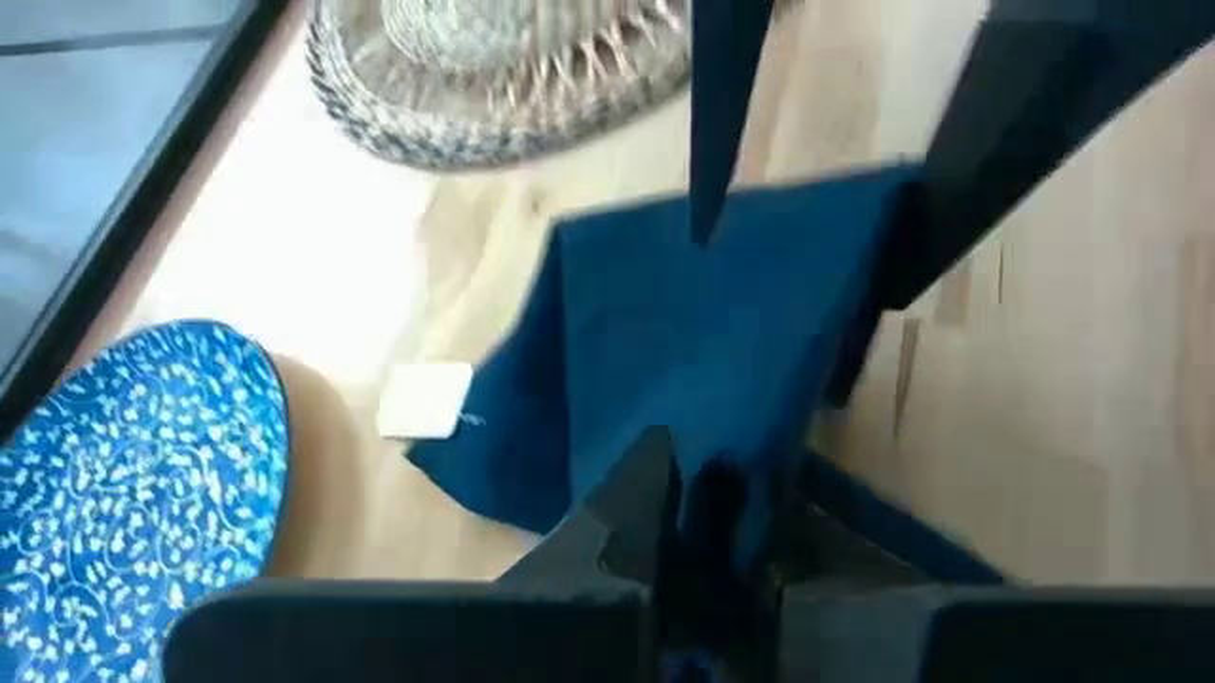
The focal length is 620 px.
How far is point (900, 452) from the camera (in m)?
0.22
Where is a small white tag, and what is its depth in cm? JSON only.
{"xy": [424, 395], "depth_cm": 29.2}
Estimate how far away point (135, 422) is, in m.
0.33
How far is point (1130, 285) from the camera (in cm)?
21.7
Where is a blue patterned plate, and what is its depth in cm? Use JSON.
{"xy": [145, 456], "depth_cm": 32.2}
